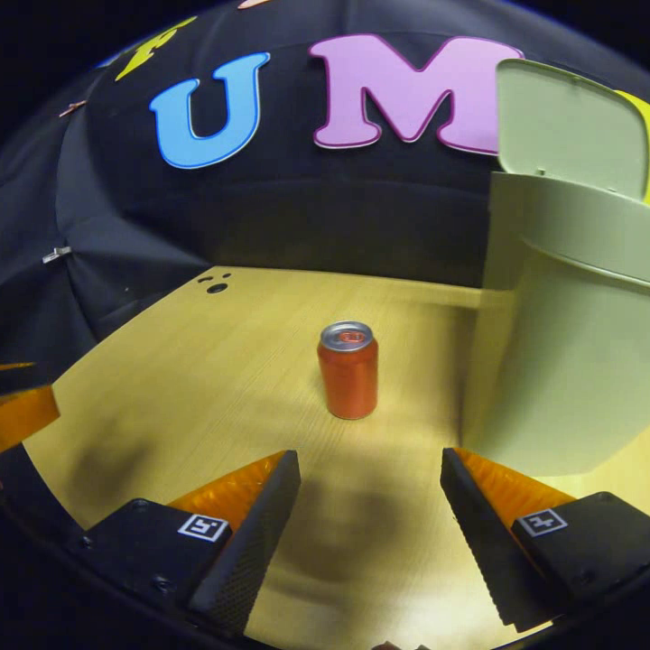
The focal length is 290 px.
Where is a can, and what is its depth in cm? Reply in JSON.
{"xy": [348, 371], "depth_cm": 28.3}
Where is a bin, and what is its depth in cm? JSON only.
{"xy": [591, 352], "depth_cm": 13.2}
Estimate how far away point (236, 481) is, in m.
0.101
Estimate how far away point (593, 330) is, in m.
0.124
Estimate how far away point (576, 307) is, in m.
0.122
